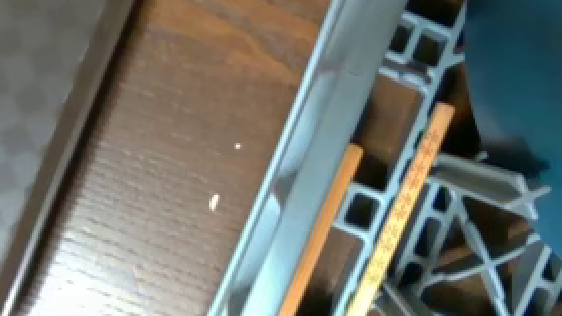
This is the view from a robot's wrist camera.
**Question:** So how far away from us is point (x=146, y=129) in this picture in m? Just the number.
**Answer:** 0.27

**Question:** How far does point (x=69, y=306) lie from the point of view of this shot in m? Just the number.
**Answer:** 0.27

**Question:** How far away from the viewer does point (x=415, y=274) sit in m? Just the number.
**Answer:** 0.26

**Question:** How far does point (x=287, y=200) lie from the point of view of this shot in m? Just the number.
**Answer:** 0.17

**Question:** Can you estimate how far point (x=146, y=129) is from point (x=287, y=200) in m? Just the number.
**Answer:** 0.11

**Question:** Determine the distance from point (x=45, y=27) to point (x=514, y=121). (in m) Just the number.
**Answer:** 0.18

**Question:** Not the pixel distance, the real one: how far is point (x=69, y=306) from point (x=170, y=3) in m? Just the number.
**Answer:** 0.13

**Question:** How far away from the viewer does point (x=514, y=121) sit in m? Just the number.
**Answer:** 0.19

